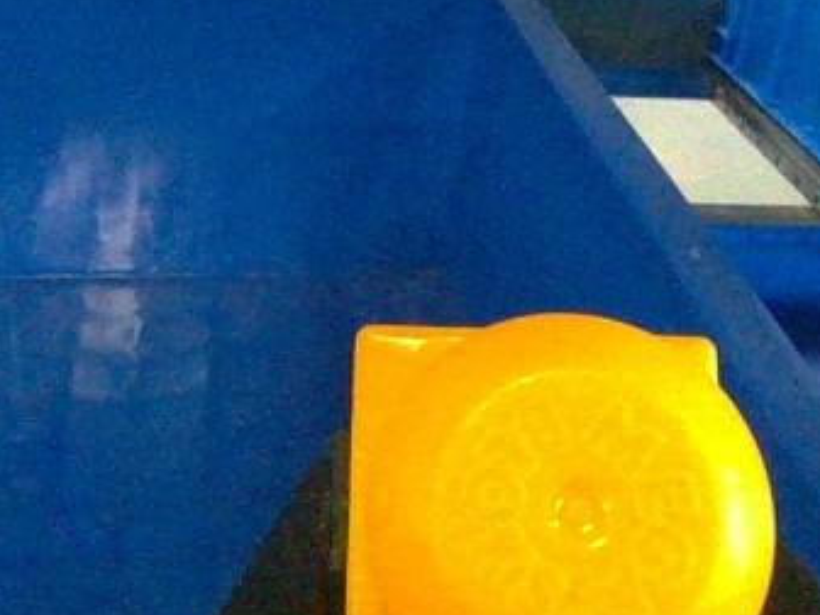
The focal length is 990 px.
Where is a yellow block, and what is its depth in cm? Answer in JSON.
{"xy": [560, 572], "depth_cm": 6.3}
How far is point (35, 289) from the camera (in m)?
0.502
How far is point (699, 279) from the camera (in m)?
0.255
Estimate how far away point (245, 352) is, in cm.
47.4
